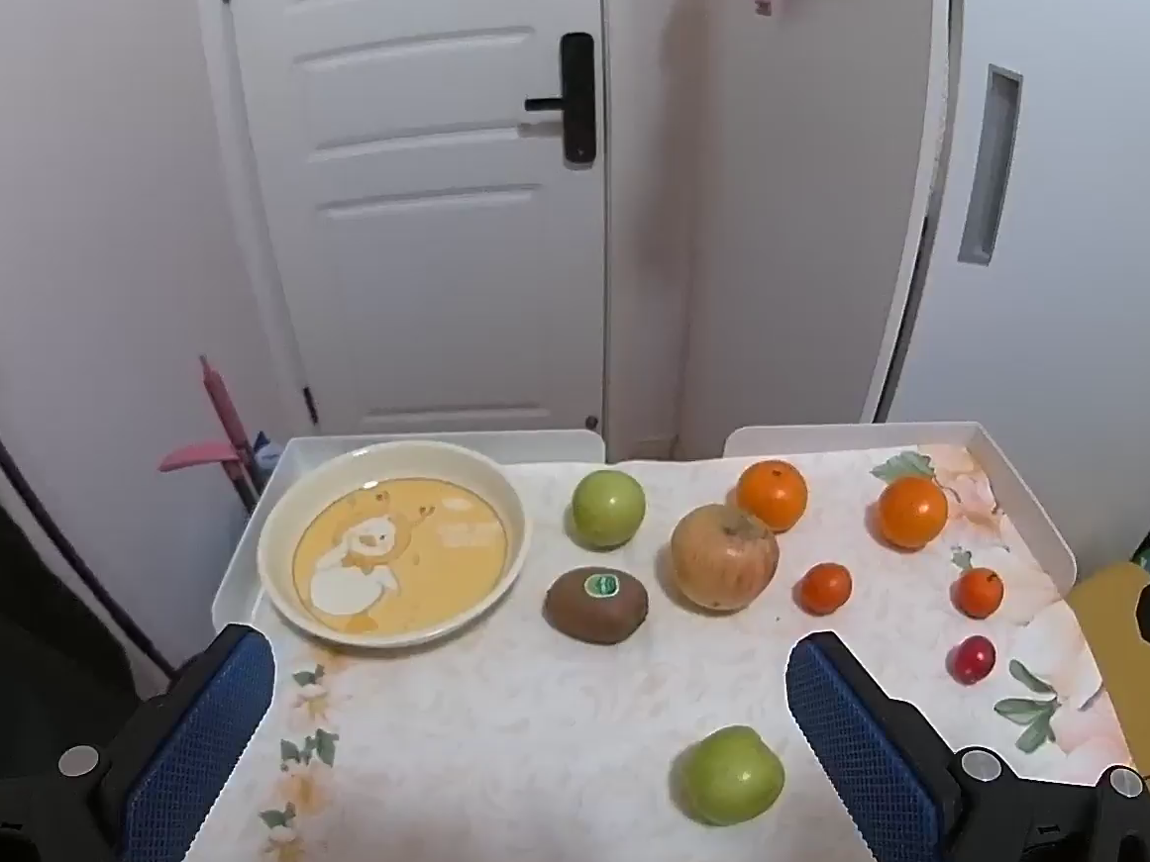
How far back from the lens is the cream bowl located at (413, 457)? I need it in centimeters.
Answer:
49.3cm
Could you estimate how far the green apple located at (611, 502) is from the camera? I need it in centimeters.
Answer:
42.0cm
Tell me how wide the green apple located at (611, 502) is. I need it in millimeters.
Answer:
53mm
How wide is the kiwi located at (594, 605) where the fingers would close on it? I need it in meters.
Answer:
0.065m
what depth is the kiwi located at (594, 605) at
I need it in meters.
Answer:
0.363m
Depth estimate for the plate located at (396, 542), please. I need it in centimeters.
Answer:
44.5cm
